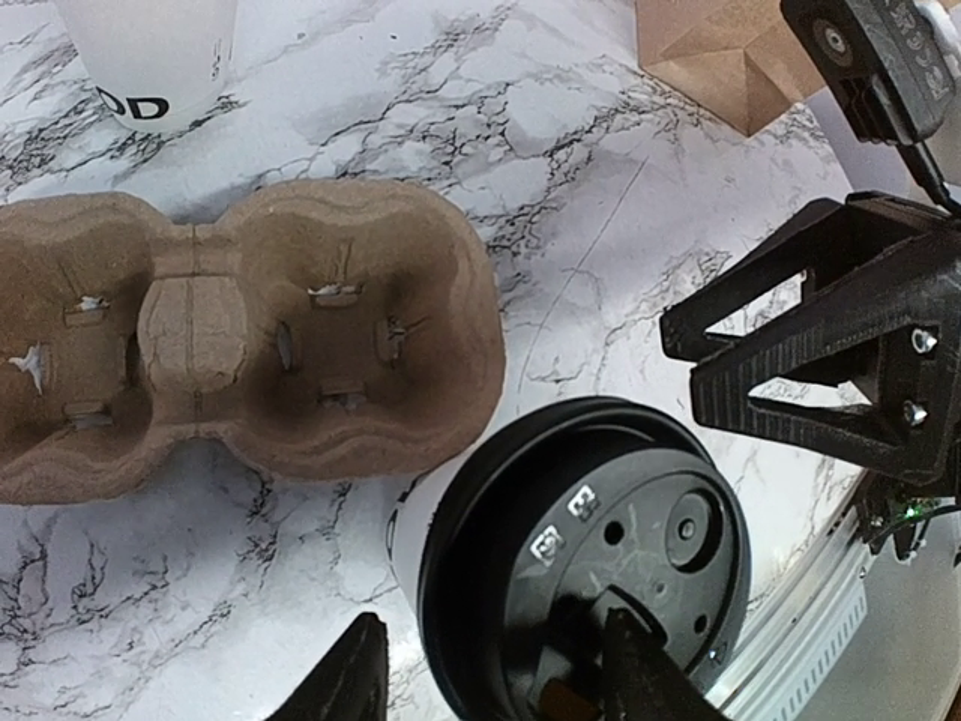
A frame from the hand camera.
Along the camera's left-right direction, which way would the brown cardboard cup carrier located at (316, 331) have to move to get farther from the lidless white cup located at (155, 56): left or right? Answer: right
When handing tools across in bottom-to-top image order, which of the lidless white cup or the brown cardboard cup carrier passes over last? Answer: the lidless white cup
If you cut the photo vertically between the lidless white cup and the brown cardboard cup carrier, would the brown cardboard cup carrier be on the left-hand piece? Answer: no
